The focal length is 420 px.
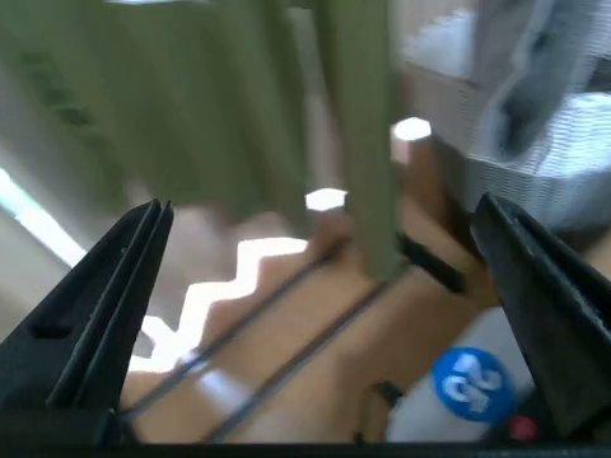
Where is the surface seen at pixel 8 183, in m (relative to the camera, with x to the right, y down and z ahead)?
(-0.397, -0.060, 0.539)

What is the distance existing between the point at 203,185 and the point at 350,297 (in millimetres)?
530

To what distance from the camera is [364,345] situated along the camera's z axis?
915 millimetres

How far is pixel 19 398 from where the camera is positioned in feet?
0.276

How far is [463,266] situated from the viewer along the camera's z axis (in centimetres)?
98.4

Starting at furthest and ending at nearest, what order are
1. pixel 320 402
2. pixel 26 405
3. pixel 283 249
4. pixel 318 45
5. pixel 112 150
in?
pixel 283 249
pixel 320 402
pixel 112 150
pixel 318 45
pixel 26 405

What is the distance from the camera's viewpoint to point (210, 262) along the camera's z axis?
93.0cm

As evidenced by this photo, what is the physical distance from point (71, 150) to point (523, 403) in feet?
2.280

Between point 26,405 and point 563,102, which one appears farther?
point 563,102

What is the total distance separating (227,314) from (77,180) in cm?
49.7

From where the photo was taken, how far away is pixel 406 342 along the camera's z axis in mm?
907

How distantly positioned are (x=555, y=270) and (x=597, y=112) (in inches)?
24.04

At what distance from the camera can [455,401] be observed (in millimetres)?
576

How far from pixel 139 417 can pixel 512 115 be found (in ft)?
2.986

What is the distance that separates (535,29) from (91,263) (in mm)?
586

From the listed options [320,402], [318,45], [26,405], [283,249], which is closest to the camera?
[26,405]

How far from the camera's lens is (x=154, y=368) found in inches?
36.85

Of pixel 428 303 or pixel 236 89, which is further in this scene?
pixel 428 303

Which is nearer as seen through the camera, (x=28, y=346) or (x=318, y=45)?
(x=28, y=346)

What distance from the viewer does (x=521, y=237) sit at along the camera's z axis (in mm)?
134

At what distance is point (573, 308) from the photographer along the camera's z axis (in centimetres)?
11.1

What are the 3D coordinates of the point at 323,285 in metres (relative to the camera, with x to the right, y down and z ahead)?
(0.040, 0.134, 0.999)

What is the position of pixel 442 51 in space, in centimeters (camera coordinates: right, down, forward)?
(26.1, -34.3, 81.5)
